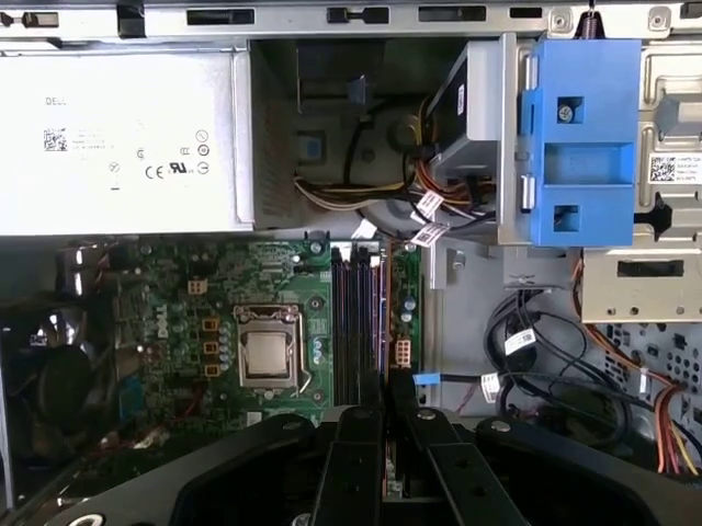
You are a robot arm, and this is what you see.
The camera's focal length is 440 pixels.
Operator: If the image were cropped to keep only x < width / 2, would the grey power supply box near (133, 141) be cut out?
(1) yes (2) no
Robot: 2
Operator: For the shortest reach from an image edge to the grey power supply box near (133, 141), should the arm enter from the right or left edge?
(1) right (2) left
Robot: 2
